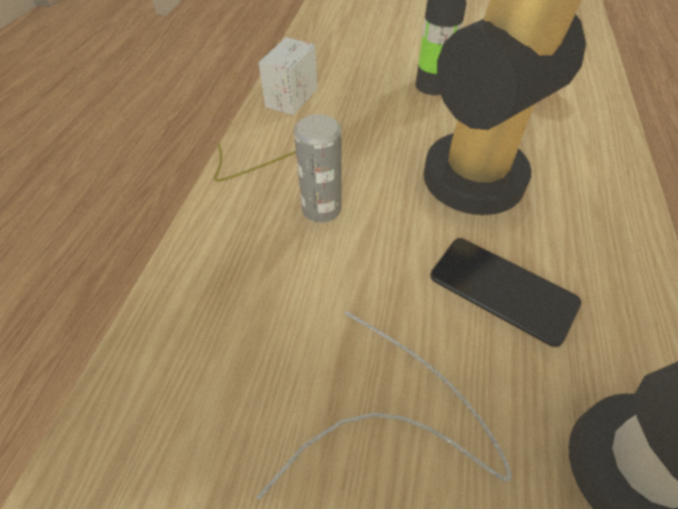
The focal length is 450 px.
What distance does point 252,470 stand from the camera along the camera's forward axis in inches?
16.15

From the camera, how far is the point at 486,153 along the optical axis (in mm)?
552

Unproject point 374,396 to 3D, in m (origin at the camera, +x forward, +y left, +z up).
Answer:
(0.451, -0.036, -0.141)

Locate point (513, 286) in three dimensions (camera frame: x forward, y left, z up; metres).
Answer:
(0.520, -0.201, -0.037)

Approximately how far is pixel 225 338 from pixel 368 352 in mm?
155

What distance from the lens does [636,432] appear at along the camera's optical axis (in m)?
0.355

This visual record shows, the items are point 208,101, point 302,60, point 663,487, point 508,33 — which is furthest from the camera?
point 208,101

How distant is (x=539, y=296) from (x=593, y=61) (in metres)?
0.573

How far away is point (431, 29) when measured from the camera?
27.22 inches

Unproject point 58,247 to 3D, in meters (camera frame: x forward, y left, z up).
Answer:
(1.538, 0.945, 0.024)

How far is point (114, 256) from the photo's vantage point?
151.3cm

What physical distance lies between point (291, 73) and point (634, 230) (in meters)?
0.524

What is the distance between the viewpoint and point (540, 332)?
483 mm

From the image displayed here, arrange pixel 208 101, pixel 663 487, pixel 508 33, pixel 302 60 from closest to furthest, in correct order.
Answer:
pixel 663 487 → pixel 508 33 → pixel 302 60 → pixel 208 101

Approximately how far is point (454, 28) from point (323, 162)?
1.157ft

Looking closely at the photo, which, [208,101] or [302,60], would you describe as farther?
[208,101]

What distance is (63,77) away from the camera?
2182 millimetres

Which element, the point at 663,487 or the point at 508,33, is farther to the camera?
the point at 508,33

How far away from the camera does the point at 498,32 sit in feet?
1.439

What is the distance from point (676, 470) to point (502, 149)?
368mm

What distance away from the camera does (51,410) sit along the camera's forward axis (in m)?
1.199

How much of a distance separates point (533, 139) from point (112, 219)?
1.435 m
